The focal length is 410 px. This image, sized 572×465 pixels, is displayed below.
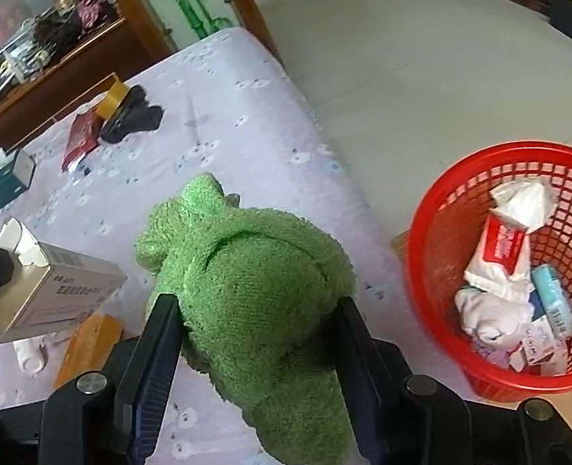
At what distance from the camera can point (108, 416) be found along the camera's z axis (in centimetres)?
7.0

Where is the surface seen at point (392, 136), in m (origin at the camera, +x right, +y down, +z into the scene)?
(0.414, -0.362, 1.506)

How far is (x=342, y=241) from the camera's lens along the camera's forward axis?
349mm

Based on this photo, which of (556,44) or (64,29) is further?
(556,44)

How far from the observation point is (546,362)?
321 millimetres

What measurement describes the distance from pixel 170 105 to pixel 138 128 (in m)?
0.066

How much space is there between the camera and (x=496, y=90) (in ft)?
4.745

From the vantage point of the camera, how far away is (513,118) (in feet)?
4.387

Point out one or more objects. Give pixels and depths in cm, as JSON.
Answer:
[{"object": "bunched green towel", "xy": [253, 291], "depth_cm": 10.1}]

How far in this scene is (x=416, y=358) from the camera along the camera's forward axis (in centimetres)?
26.5

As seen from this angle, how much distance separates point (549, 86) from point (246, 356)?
1774mm

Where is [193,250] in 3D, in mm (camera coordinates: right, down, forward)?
(-26, 5, 114)

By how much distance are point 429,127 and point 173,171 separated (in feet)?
4.023

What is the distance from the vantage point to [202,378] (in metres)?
0.319

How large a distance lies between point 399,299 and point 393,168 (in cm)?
118.7

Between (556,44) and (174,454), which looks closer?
(174,454)

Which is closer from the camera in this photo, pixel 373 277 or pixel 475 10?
pixel 373 277

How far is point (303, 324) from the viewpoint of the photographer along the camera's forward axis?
106 millimetres
